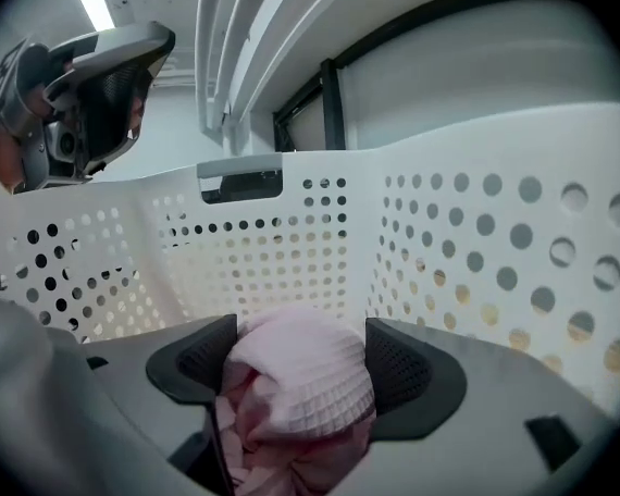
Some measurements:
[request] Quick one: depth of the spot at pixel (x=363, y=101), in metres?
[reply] 0.717 m.
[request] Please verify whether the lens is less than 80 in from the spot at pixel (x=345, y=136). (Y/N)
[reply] Y.
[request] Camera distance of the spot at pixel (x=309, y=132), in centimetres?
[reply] 126.1 cm.
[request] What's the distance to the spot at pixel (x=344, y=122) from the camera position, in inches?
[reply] Around 34.3 in.
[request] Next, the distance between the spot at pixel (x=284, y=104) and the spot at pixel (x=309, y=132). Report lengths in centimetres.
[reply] Roughly 42.3 cm in a straight line.
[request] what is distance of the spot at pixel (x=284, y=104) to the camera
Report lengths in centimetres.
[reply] Maybe 124.7 cm.
